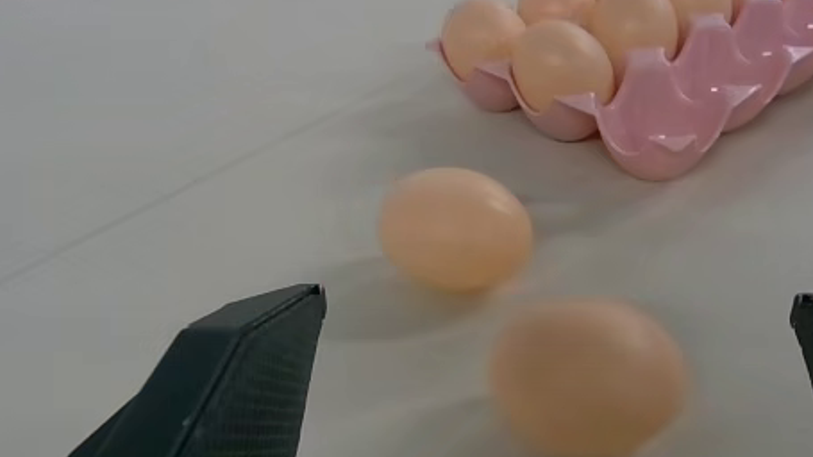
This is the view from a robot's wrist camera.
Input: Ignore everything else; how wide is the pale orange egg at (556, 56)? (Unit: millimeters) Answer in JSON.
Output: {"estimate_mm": 37}
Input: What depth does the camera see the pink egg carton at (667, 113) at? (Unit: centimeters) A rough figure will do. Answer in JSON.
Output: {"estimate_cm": 26}
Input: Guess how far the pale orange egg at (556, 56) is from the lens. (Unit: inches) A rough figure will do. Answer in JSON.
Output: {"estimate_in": 10}
